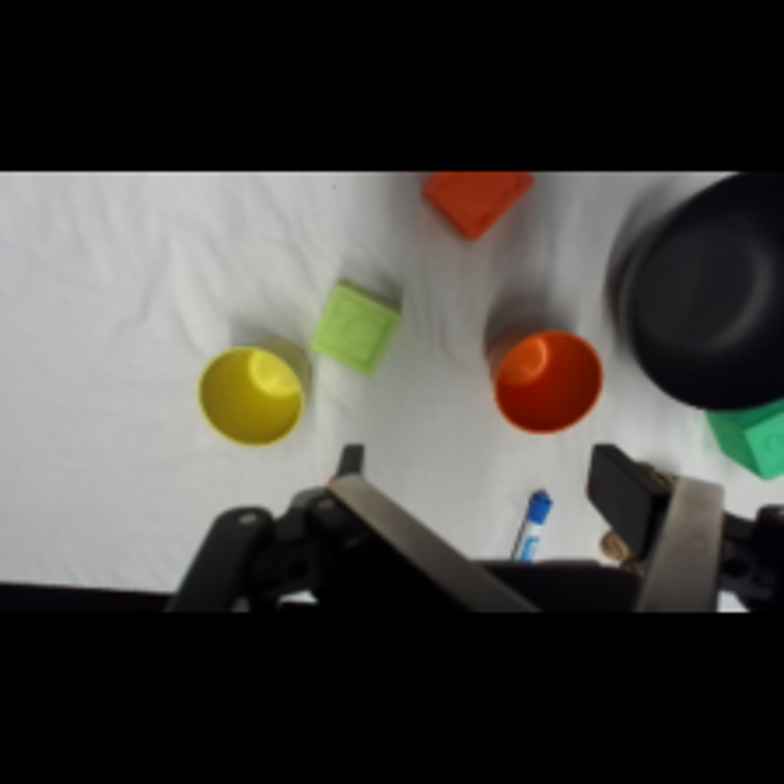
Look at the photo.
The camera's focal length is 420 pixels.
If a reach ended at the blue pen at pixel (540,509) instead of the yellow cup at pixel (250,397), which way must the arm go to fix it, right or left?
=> left
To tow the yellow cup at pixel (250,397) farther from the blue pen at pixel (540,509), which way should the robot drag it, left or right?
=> left
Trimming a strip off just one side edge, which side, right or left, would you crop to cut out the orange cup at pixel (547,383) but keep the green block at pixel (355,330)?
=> right
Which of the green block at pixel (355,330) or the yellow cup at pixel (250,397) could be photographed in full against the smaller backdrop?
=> the green block
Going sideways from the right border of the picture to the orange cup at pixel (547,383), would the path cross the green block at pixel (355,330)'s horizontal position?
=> no
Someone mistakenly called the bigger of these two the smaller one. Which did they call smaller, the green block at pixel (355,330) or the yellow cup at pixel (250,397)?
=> the yellow cup
